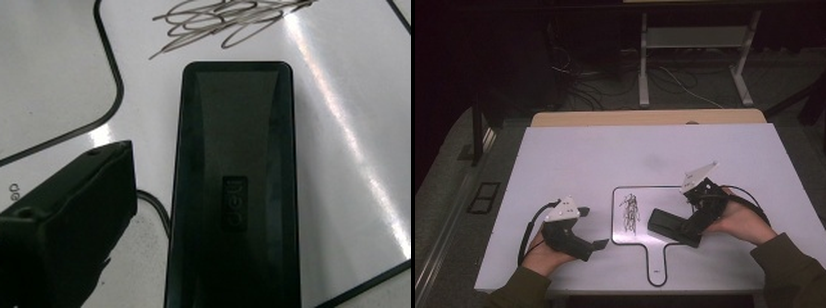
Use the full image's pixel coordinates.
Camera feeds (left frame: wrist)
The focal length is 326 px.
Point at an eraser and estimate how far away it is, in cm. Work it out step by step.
Location: (236, 166)
Edges: (174, 184), (295, 184)
Apparent size = 295 - 174 = 121 px
True size ≈ 4.8 cm
Distance from the camera = focal length × true size / apparent size = 326 × 4.8 / 121 = 12.9 cm
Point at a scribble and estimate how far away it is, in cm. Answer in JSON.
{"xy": [251, 5], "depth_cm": 19.0}
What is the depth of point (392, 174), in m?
0.16
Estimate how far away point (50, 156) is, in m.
0.16
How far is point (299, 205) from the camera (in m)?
0.15
